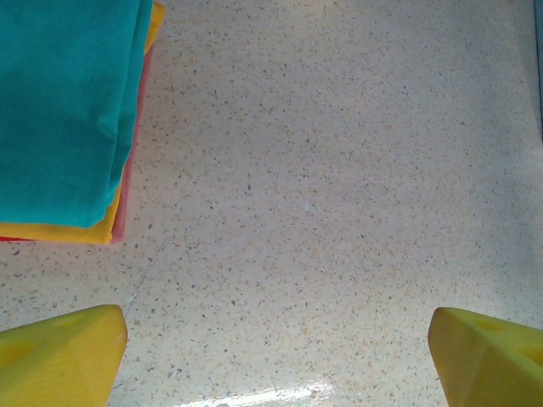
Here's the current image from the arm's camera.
<question>With x increasing rightward, is the step dx from the yellow shirt at (x=85, y=231) to the image centre positive?</question>
<answer>Yes.</answer>
<question>For someone looking through this camera's viewfinder, is the teal shirt at (x=68, y=102) on their right or left?</question>
<answer>Left.</answer>
<question>Where would you grab the teal shirt at (x=68, y=102), its right or left side, to pull it out toward the nearest side edge of the image?</question>
<answer>Left.</answer>
